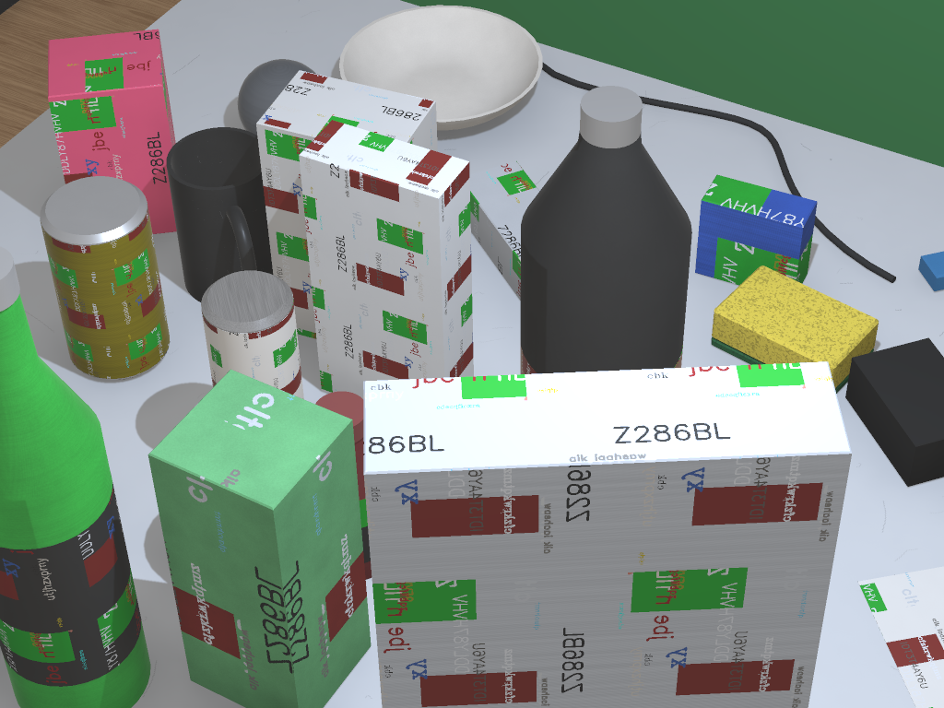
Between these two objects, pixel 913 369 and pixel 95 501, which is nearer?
pixel 95 501

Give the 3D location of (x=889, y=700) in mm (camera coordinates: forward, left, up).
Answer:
(1054, -229, -190)

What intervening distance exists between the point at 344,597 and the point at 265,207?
0.330 meters

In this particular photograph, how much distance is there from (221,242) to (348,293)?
13.4cm

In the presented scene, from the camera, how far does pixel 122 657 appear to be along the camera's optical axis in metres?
1.029

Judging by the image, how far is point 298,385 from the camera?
1.141 m

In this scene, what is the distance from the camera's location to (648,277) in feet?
3.147

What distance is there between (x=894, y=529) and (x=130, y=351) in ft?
1.605

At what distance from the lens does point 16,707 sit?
3.475 feet

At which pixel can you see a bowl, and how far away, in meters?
(447, 61), 1.498 meters

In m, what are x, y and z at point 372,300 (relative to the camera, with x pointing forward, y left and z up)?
(1.157, 0.060, 0.032)

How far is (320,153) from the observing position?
110.7 cm

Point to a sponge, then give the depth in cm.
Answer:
[791, 325], 122.9 cm

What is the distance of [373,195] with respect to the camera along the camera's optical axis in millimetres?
1099

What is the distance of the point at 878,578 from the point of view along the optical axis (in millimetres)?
1117

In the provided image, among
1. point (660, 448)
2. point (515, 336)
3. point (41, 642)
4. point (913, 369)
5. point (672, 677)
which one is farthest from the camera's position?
point (515, 336)

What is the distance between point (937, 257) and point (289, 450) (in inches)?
21.70

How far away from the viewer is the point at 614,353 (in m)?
0.989

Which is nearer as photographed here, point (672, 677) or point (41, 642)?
point (672, 677)
